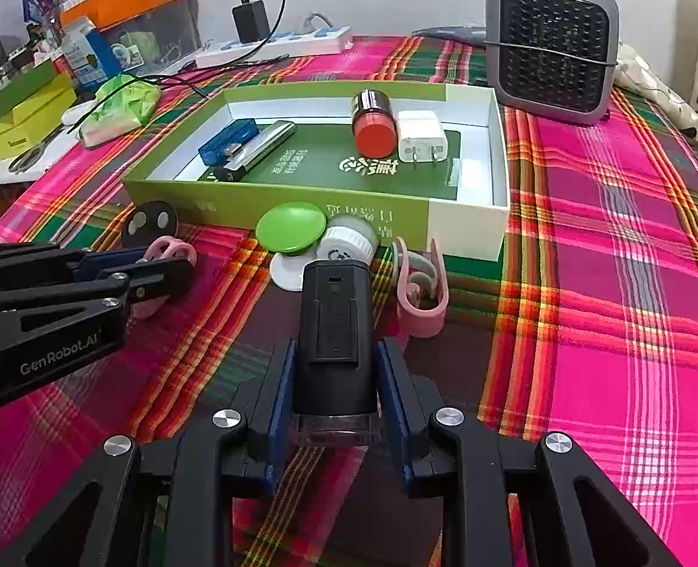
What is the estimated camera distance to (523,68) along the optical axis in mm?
235

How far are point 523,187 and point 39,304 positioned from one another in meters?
0.259

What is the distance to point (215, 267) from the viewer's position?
194 millimetres

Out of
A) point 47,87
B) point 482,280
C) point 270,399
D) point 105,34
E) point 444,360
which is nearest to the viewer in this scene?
point 270,399

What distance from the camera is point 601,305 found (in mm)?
148

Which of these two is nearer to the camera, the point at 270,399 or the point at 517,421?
the point at 270,399

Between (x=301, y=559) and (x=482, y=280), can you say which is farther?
(x=482, y=280)

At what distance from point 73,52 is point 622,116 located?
914 mm

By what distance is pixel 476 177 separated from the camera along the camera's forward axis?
215 millimetres

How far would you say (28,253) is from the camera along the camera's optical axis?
132mm

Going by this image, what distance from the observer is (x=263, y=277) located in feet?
0.609

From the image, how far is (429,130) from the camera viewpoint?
8.71 inches

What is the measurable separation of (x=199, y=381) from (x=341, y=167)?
6.38 inches

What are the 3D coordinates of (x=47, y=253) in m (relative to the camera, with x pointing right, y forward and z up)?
(-0.150, 0.135, 0.012)

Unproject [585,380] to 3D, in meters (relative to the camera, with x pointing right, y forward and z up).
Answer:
(0.101, 0.128, -0.043)

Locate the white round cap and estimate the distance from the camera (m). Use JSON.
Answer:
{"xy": [350, 245], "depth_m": 0.161}

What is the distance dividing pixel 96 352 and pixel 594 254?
9.27 inches

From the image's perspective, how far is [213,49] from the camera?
0.480 m
